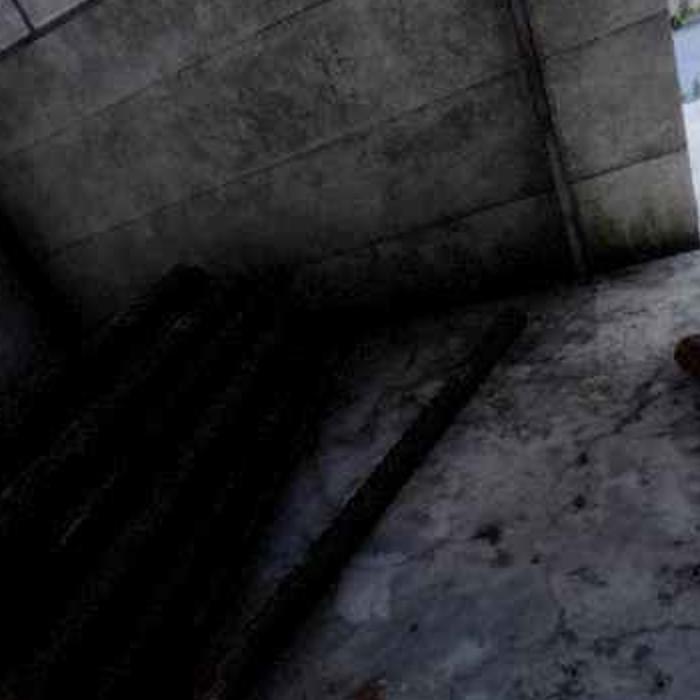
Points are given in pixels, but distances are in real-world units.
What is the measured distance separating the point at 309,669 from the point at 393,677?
68 centimetres

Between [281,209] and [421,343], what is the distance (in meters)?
2.54

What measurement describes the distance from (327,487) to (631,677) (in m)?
3.43

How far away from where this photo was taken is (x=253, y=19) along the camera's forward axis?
7540mm

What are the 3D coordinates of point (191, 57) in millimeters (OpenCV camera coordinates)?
(-1822, -3375, 7965)

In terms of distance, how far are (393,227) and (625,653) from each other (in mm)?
5895

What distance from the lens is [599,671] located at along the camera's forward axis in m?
3.51

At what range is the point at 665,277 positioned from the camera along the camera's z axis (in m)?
7.11

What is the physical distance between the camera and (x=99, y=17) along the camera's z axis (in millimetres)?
8047

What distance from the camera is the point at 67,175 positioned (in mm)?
9313

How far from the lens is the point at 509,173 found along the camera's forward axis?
24.7ft

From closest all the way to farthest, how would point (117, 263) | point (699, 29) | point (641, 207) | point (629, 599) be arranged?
point (629, 599)
point (641, 207)
point (117, 263)
point (699, 29)

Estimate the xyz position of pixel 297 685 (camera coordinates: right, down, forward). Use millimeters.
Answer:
(-363, 2364, 4321)

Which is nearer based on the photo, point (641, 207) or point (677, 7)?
point (641, 207)

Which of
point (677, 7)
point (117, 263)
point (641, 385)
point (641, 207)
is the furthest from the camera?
point (677, 7)

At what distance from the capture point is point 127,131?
28.5 ft

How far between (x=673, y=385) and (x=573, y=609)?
2.47m

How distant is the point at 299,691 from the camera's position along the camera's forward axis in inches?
168

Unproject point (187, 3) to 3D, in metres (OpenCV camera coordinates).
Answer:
(-1.78, -3.82, 7.67)

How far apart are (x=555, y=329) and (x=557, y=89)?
253 cm

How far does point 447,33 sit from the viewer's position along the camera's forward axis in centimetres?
702

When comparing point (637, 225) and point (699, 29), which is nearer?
point (637, 225)

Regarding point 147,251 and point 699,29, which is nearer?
point 147,251
